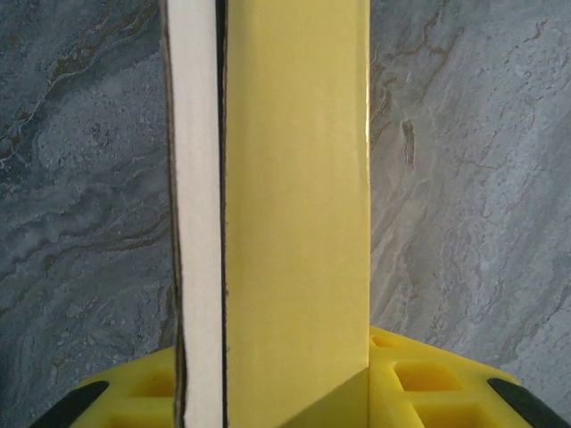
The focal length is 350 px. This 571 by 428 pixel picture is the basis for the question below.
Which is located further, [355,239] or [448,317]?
[448,317]

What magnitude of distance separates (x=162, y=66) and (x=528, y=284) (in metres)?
0.24

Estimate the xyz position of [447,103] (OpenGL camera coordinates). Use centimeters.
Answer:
(8.7, 6.1, -19.2)

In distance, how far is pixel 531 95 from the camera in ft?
0.62

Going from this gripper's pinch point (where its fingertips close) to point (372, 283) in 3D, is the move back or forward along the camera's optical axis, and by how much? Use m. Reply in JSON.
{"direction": "forward", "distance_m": 0.103}

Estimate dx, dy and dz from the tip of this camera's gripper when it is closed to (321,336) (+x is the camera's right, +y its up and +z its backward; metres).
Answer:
(0.005, 0.013, 0.029)

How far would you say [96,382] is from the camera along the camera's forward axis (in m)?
0.06

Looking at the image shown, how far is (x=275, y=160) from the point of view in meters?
0.06

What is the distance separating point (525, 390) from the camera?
2.28 inches

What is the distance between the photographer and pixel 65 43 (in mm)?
213

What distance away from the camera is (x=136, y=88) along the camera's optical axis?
0.21 metres

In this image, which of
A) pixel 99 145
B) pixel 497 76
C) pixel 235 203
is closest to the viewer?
pixel 235 203

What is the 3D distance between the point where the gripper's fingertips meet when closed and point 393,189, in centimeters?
12.6

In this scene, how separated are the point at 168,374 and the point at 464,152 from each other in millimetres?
183

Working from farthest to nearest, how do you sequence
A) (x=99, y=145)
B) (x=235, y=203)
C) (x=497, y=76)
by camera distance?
(x=99, y=145)
(x=497, y=76)
(x=235, y=203)

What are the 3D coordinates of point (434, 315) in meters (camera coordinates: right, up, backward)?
(0.080, -0.056, -0.192)

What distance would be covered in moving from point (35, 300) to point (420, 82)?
26.4cm

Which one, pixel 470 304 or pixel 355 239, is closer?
pixel 355 239

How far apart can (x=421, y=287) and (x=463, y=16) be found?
5.96 inches

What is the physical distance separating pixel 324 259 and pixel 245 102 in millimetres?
31

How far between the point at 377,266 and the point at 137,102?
0.558 ft

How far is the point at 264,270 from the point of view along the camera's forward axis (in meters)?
0.06

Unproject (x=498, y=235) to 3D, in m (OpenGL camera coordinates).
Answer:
(0.114, -0.012, -0.189)

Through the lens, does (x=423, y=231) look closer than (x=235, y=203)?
No

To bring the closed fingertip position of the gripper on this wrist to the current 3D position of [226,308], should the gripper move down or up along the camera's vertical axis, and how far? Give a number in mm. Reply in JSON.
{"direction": "up", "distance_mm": 19}

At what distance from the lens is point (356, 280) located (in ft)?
0.21

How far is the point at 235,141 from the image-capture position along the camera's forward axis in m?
0.06
